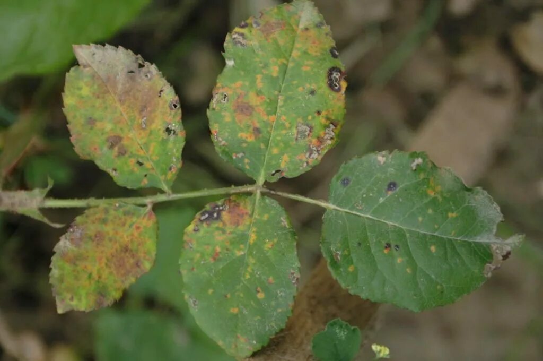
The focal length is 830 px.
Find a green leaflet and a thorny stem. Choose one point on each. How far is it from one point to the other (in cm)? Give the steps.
Green leaflet: pixel (408, 231), depth ≈ 17.3 cm
Thorny stem: pixel (176, 197), depth ≈ 17.7 cm
Offset across the image ≈ 4.9 cm
Depth offset = 17.7 - 17.3 = 0.4 cm
Straight-line distance = √(offset across the image² + depth offset²) = √(4.9² + 0.4²) = 4.9 cm
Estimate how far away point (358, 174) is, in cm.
17.6
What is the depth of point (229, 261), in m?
0.171
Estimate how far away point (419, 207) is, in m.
0.174
